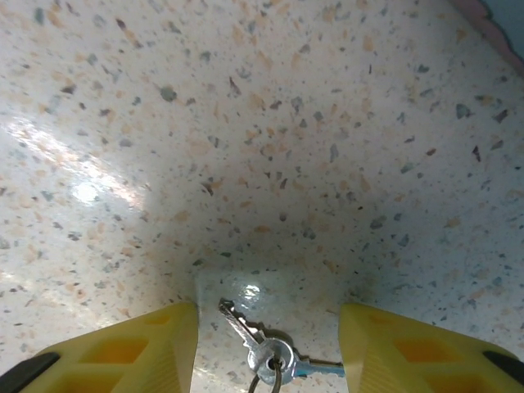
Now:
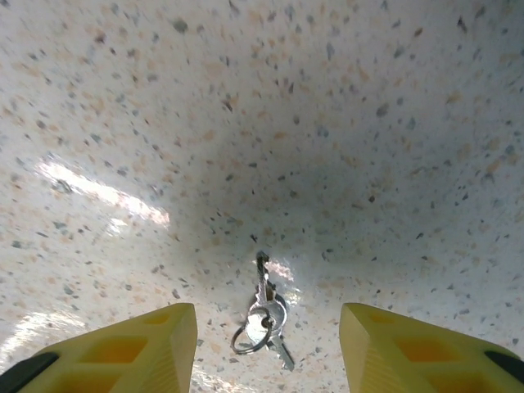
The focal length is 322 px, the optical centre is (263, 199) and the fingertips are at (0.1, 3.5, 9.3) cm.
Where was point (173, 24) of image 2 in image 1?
[159, 91]
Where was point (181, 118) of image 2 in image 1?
[152, 192]
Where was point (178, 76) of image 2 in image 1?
[157, 147]
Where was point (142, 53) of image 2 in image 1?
[118, 115]
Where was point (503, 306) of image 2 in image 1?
out of view
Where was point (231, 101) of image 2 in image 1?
[213, 186]
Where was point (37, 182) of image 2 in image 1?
out of view
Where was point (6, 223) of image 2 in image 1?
out of view
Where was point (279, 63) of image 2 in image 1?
[275, 155]
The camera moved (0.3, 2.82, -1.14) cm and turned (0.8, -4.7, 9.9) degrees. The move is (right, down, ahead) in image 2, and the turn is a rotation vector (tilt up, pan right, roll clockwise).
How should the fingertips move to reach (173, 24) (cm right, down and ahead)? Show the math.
Match in image 1: (159, 91)
Lens distortion: small
With the camera's turn undone = (159, 91) rotated by (-0.8, 4.7, -9.9) degrees = (172, 115)
Parallax in y = 115 - 24 = 91 px
Pixels from centre = 115 - 199 = -84 px
Depth = (focal length · move down - pixels from centre · move ahead) / parallax = (322 · 2.82 - (-84) · (-1.14)) / 91 = (908.04 - 95.76) / 91 = 812.28 / 91 = 8.9 cm
Right of the camera = (x - centre x) · depth / focal length = (173 - 263) · 8.9 / 322 = -2.5 cm
Down from the camera = (y - centre y) · depth / focal length = (24 - 199) · 8.9 / 322 = -4.8 cm
Offset = (right, down, depth) - fingertips = (-2.5, -4.8, 8.9) - (0.1, 3.5, 9.3) = (-2.6, -8.3, -0.4) cm
Between the fingers? no
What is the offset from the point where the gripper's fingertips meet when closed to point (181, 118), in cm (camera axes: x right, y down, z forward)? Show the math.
Match in image 1: (152, 192)
Lens distortion: small
With the camera's turn undone = (152, 192) rotated by (-0.8, 4.7, -9.9) degrees = (181, 213)
Parallax in y = 213 - 118 = 95 px
Pixels from centre = 213 - 199 = 14 px
Depth = (focal length · move down - pixels from centre · move ahead) / parallax = (322 · 2.82 - 14 · (-1.14)) / 95 = (908.04 - (-15.96)) / 95 = 924 / 95 = 9.7 cm
Right of the camera = (x - centre x) · depth / focal length = (181 - 263) · 9.7 / 322 = -2.5 cm
Down from the camera = (y - centre y) · depth / focal length = (118 - 199) · 9.7 / 322 = -2.4 cm
Offset = (right, down, depth) - fingertips = (-2.5, -2.4, 9.7) - (0.1, 3.5, 9.3) = (-2.6, -5.9, 0.4) cm
Between the fingers? no
